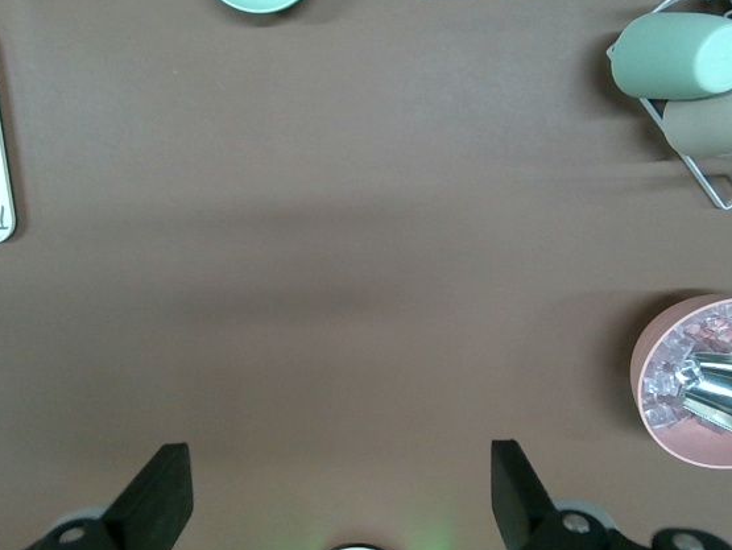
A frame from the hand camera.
Operator: Depth estimate for pixel (294, 115), please.
Robot: 58.5 cm.
Operator: What depth would a depth sensor at the camera report for pixel (384, 180)?
Robot: 59.5 cm.
Operator: What's the 3D distance pixel (60, 540) to pixel (294, 115)?
Robot: 53.7 cm.
